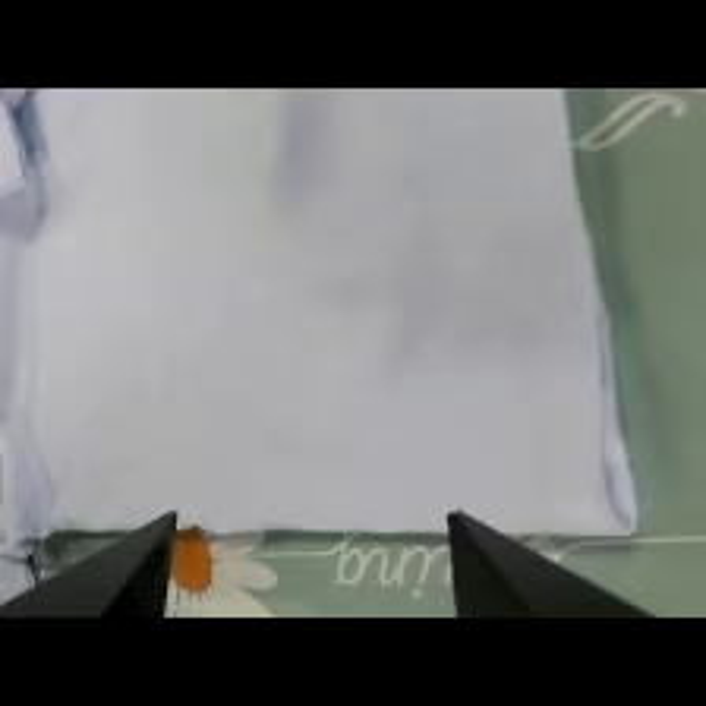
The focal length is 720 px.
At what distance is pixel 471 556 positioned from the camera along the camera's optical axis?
0.576 feet

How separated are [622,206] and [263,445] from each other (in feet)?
0.567

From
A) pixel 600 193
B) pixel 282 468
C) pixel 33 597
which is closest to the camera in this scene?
pixel 33 597

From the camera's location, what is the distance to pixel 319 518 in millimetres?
306

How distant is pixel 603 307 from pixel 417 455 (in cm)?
8.5

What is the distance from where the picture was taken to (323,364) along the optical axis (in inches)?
11.21

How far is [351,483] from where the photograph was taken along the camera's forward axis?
290mm

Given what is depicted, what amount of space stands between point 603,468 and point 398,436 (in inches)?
2.91

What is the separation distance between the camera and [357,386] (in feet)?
0.908

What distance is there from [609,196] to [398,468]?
0.120m

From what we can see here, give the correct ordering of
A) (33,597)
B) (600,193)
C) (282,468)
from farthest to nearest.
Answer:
1. (282,468)
2. (600,193)
3. (33,597)

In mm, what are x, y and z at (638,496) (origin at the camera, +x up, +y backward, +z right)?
(-32, -222, 102)

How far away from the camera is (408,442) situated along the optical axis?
10.58 inches

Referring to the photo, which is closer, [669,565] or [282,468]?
[669,565]

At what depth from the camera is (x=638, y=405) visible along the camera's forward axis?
21.6cm

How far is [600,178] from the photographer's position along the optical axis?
0.679ft

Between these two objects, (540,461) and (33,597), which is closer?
(33,597)

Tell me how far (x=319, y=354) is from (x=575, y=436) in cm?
10.1

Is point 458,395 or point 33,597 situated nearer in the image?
point 33,597

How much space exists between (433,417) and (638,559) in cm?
8.0

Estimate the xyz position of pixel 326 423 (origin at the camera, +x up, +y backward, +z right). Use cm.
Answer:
(-1.3, -29.1, 0.8)

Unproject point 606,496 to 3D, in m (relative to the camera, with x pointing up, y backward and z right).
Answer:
(-0.033, -0.227, 0.094)

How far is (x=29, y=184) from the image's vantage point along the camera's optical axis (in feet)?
1.227
